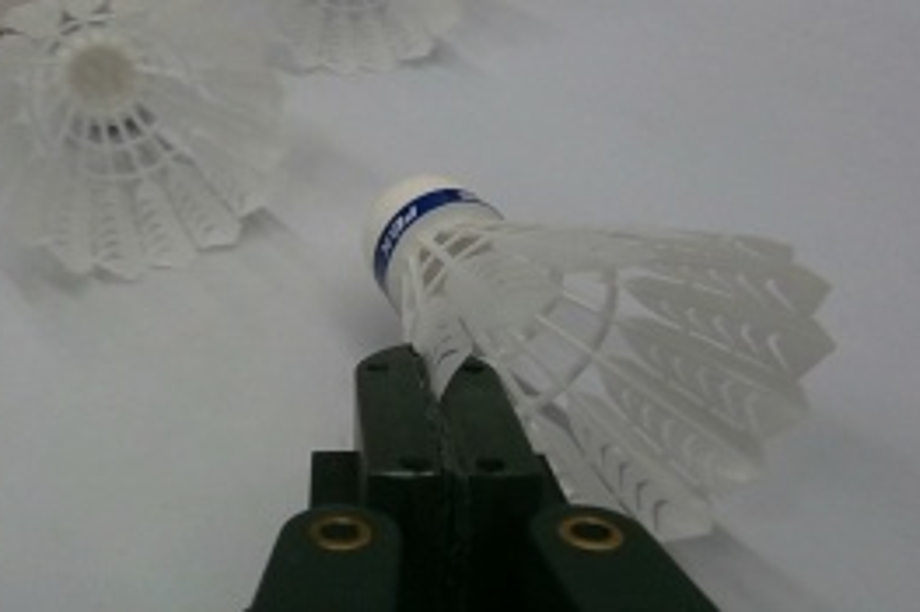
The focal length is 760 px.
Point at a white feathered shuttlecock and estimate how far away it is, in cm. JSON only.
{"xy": [648, 337], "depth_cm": 11.8}
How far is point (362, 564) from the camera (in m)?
0.067
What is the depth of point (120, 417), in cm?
15.1
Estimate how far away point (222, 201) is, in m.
0.186
